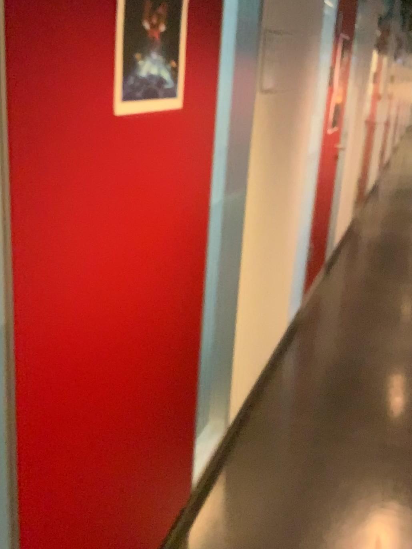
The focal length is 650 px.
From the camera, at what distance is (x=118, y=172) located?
1412 mm

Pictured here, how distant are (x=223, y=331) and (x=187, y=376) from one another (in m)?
0.66

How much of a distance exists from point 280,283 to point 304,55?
3.81 ft

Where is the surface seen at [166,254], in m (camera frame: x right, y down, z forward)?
(-0.11, -0.06, 1.78)

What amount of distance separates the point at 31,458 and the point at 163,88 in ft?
2.92

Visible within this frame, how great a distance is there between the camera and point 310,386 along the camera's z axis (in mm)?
3455

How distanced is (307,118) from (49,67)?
256cm

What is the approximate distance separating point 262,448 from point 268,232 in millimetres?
953

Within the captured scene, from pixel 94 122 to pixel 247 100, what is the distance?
123 centimetres

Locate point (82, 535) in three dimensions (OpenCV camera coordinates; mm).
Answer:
(-290, 614, 1538)

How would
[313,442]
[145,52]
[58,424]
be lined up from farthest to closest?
1. [313,442]
2. [145,52]
3. [58,424]

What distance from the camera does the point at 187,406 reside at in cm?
218

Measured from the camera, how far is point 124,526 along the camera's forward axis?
1798mm

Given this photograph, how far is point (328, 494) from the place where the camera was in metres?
2.55

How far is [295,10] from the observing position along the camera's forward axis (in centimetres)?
306

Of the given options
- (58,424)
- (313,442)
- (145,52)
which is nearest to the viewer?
(58,424)

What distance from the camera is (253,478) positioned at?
103 inches

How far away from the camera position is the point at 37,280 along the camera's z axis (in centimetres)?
116

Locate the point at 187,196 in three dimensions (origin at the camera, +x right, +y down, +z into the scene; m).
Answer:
(-0.05, -0.22, 1.86)

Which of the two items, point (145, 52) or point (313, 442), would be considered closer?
point (145, 52)

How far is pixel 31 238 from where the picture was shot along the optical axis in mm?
1115
